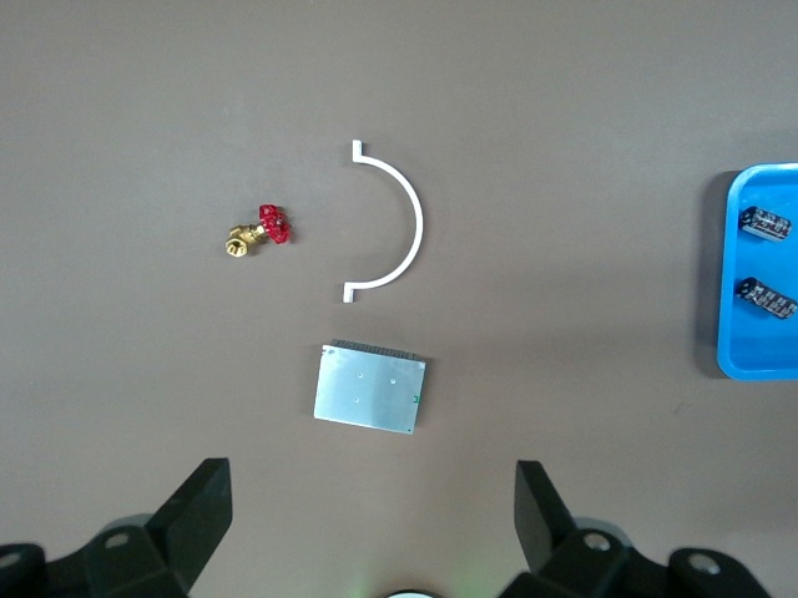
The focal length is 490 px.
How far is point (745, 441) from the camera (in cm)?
64.7
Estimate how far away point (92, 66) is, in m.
0.591
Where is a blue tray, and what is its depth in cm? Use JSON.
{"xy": [757, 343], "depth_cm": 62.2}
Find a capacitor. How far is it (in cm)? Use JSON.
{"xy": [752, 289], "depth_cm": 58.7}
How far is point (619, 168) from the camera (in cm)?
59.3
